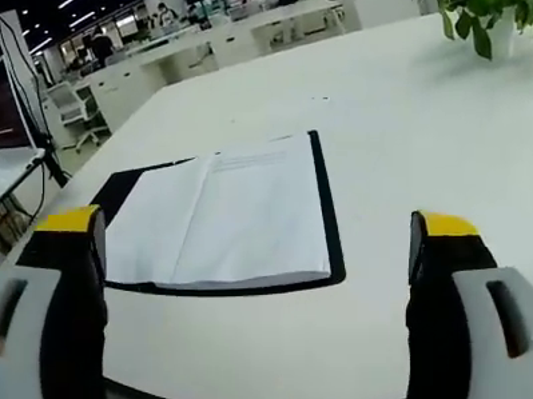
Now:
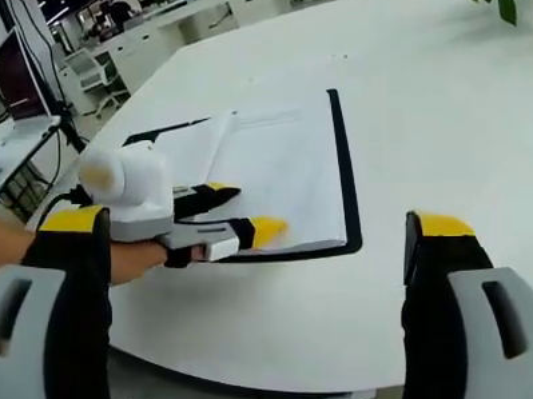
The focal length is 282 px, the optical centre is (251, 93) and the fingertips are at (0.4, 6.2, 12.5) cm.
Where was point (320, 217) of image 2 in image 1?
[305, 251]
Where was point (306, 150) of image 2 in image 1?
[288, 189]
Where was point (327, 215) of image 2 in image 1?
[311, 249]
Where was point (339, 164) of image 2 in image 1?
[321, 201]
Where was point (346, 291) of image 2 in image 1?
[333, 318]
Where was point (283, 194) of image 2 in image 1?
[268, 231]
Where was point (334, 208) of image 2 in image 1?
[317, 243]
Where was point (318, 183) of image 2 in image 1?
[301, 220]
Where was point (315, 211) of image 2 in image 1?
[300, 246]
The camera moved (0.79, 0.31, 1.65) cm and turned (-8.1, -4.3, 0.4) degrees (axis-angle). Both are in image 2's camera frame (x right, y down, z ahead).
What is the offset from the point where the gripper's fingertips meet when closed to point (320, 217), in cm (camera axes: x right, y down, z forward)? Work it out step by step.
Match in image 1: (305, 251)
Lens distortion: too large to triangulate
Estimated depth ≈ 26.6 cm
Right of the camera ≈ 7.1 cm
Down from the camera ≈ 12.8 cm
Offset = (right, down, depth) − fingertips = (7.1, 12.8, 26.6) − (0.4, 6.2, 12.5) = (6.7, 6.6, 14.1) cm
Between the fingers? no
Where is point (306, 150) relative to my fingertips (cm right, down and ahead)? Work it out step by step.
Match in image 1: (288, 189)
Lens distortion: small
With the camera's turn undone = (288, 189) rotated by (8.1, 4.3, -0.4) degrees = (309, 147)
Parallax in x = 309 − 306 = 3 px, too small to triangulate
Estimated depth ≈ 37.2 cm
Right of the camera ≈ 7.4 cm
Down from the camera ≈ 7.6 cm
Offset = (right, down, depth) − fingertips = (7.4, 7.6, 37.2) − (0.4, 6.2, 12.5) = (7.0, 1.4, 24.7) cm
Between the fingers? no
